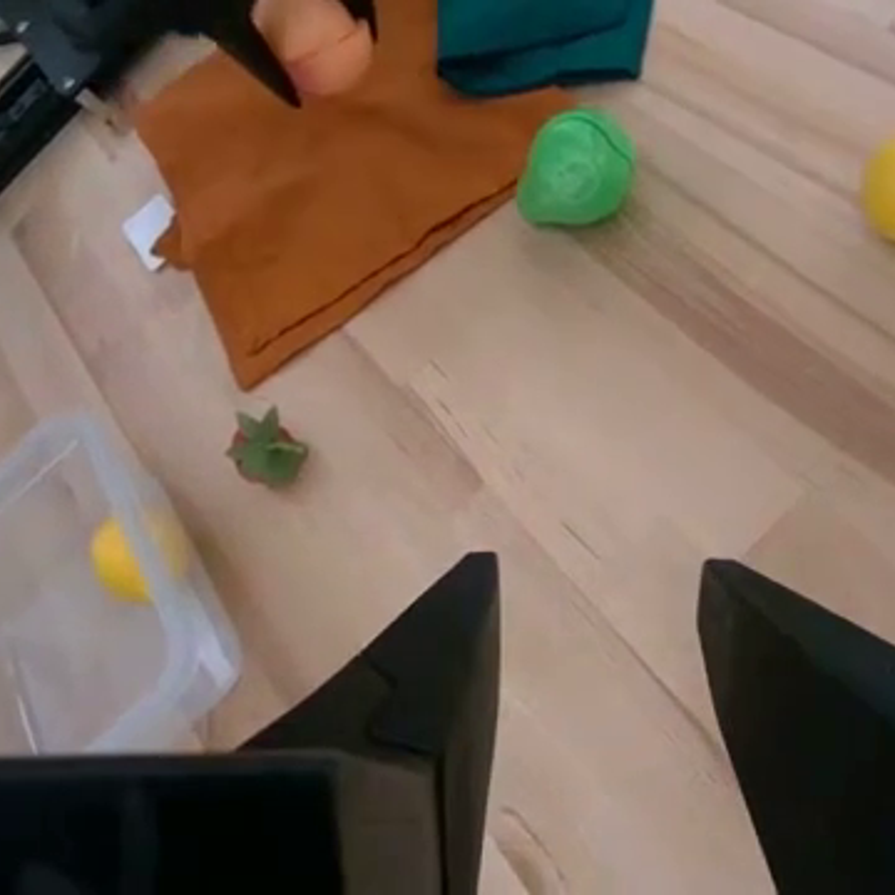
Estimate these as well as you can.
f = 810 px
What's the actual width across the green fruit at 575,185?
about 48 millimetres

Is the strawberry at 264,451 or the orange-brown cloth at 326,190 the nearer one?
the strawberry

